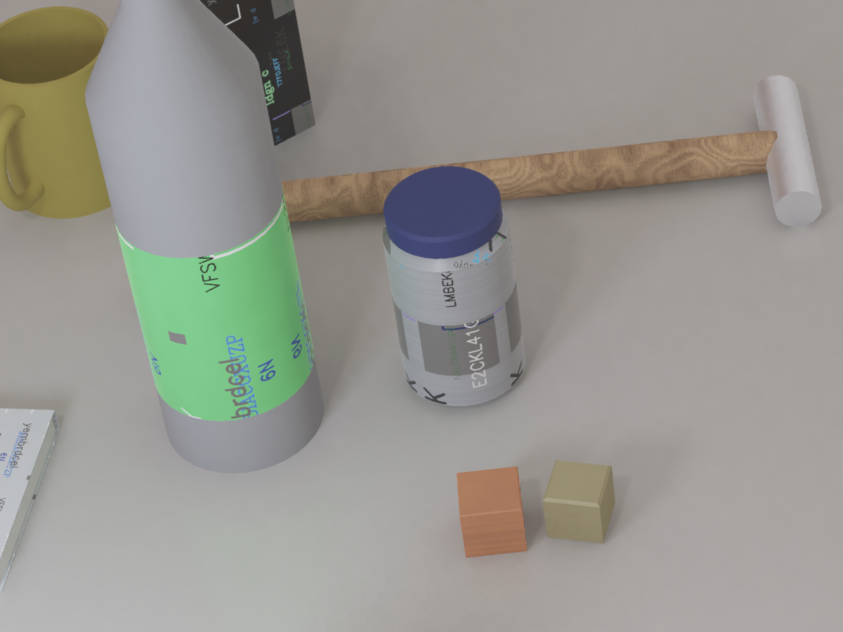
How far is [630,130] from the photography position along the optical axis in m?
1.674

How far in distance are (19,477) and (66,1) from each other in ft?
1.529

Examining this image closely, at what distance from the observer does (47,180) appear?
165.4cm

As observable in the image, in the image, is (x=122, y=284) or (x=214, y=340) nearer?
(x=214, y=340)

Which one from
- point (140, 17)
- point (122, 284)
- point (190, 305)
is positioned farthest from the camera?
point (122, 284)

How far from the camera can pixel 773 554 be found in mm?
1404

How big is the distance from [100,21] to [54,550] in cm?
35.1

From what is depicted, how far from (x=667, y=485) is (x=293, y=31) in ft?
1.296

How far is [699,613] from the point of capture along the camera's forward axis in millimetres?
1381

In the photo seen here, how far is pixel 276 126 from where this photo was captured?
1693 millimetres

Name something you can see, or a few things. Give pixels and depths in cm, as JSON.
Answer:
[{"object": "mug", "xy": [50, 113], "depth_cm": 161.9}]

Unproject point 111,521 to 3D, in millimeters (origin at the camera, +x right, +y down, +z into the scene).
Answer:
(-166, 110, 1476)

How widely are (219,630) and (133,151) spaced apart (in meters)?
0.252

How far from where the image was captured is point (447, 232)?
4.692 ft

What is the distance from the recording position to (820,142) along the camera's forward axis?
164.4 cm

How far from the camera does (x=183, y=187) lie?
1359mm

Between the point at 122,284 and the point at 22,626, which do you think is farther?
the point at 122,284

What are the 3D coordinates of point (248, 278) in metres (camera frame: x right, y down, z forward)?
(-0.088, -0.019, 1.408)
